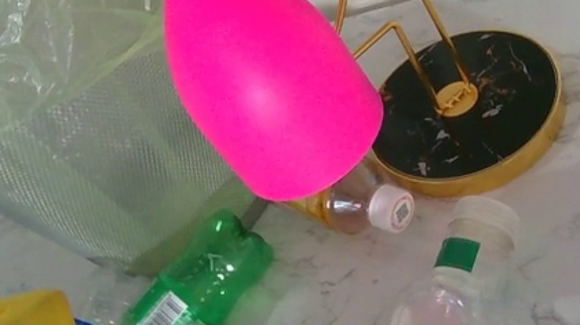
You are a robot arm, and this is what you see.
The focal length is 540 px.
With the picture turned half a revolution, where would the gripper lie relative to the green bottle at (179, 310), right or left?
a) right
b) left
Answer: b
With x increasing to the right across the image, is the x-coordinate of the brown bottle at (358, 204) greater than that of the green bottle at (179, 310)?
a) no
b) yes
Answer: b
